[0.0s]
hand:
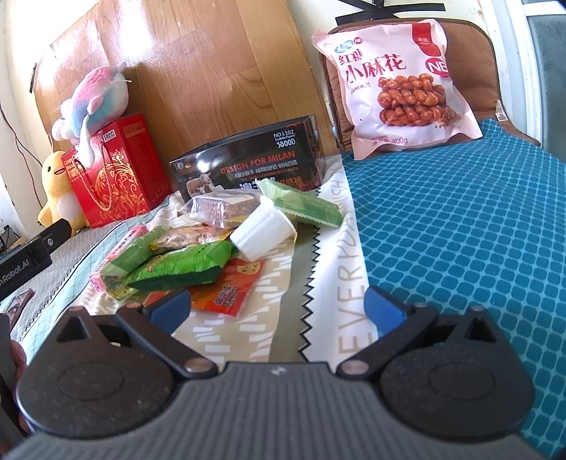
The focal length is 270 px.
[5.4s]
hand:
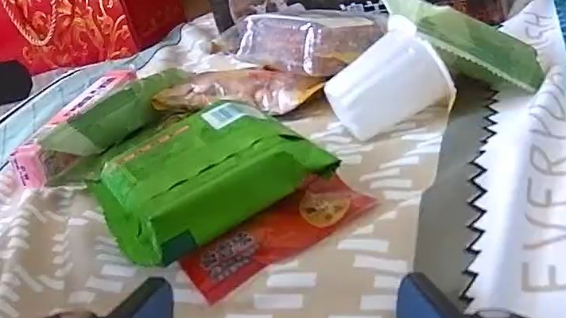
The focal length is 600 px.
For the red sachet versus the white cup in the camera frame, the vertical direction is down.
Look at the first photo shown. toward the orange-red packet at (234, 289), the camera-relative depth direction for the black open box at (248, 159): closer
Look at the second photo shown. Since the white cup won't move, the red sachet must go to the right in the image to meet it.
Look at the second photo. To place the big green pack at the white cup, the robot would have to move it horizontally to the right in the image.
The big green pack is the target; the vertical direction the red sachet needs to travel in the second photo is up.
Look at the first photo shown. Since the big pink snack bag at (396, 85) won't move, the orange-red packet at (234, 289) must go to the right in the image to meet it.
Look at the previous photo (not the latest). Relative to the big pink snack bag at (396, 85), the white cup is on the left in the image.
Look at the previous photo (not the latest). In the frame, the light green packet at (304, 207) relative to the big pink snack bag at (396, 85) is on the left.
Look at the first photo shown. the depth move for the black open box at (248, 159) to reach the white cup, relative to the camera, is closer
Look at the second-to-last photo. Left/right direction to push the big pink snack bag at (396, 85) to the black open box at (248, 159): left.
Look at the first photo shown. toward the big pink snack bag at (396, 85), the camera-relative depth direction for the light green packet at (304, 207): farther
